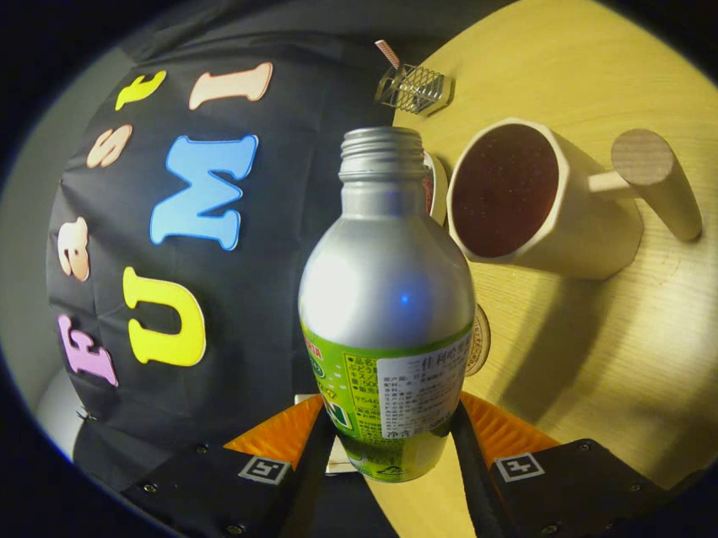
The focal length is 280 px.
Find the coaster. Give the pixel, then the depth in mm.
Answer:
(480, 340), 246 mm

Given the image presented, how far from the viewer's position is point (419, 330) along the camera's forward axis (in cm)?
7.3

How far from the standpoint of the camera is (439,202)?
1.074 ft

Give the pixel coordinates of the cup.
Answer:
(547, 199)

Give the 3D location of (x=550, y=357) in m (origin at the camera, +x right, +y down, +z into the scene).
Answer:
(0.149, 0.078, 0.169)

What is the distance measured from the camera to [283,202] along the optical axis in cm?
65.4

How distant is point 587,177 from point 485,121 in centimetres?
26.8

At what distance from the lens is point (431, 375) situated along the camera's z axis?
0.079 m

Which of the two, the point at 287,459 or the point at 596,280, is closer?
the point at 287,459

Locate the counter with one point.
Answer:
(647, 343)

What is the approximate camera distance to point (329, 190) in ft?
2.185

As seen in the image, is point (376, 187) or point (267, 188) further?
point (267, 188)

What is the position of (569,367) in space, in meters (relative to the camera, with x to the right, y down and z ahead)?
(0.155, 0.083, 0.149)

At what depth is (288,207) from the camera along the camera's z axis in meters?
0.657

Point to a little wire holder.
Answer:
(413,86)

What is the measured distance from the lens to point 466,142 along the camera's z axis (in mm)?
305

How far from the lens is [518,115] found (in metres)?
0.218

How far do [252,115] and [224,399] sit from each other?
0.931 meters

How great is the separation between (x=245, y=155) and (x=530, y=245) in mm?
727

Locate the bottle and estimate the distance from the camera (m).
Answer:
(385, 301), 0.072 m

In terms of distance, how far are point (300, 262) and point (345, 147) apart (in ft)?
2.000

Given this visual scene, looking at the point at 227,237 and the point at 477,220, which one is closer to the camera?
the point at 477,220
